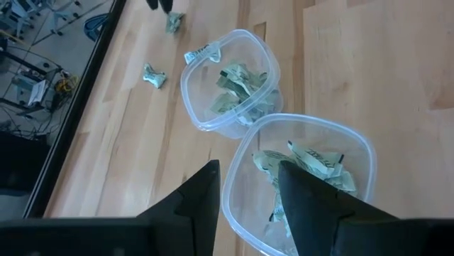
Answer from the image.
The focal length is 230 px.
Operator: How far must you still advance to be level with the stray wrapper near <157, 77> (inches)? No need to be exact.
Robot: 10
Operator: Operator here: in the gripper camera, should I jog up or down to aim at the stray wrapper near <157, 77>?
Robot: up
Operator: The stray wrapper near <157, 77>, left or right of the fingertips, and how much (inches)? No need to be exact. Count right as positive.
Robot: -5
